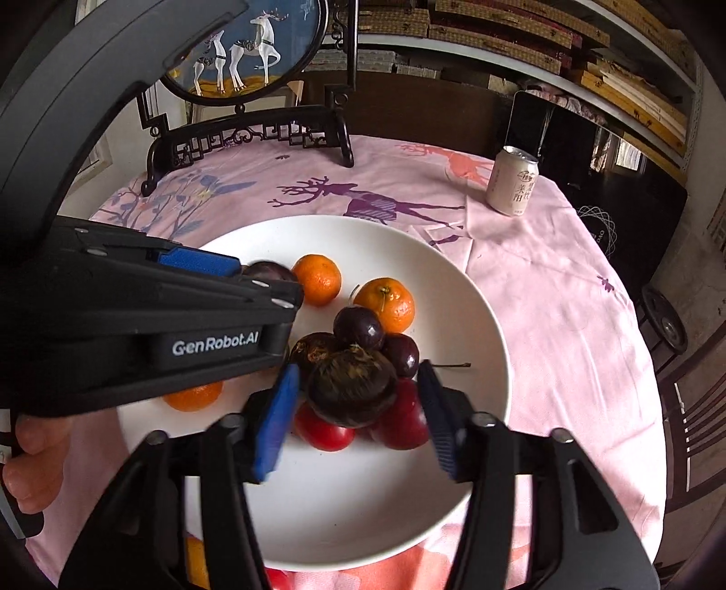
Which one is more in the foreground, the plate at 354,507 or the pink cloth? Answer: The plate, I think.
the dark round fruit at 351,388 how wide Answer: I'd say 3.8 cm.
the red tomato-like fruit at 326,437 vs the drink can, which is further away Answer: I'd go with the drink can.
